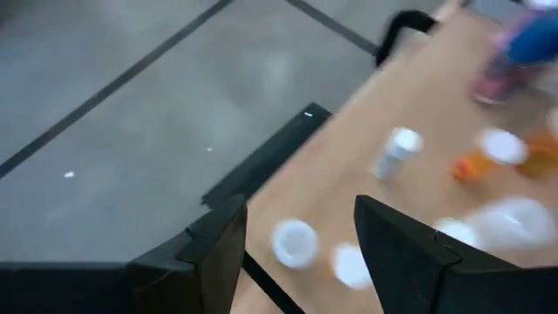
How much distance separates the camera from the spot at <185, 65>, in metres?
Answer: Around 1.61 metres
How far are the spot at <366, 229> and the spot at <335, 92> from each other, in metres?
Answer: Around 1.44 metres
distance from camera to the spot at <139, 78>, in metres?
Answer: Around 1.60 metres
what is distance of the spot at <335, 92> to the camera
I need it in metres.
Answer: Around 1.47 metres
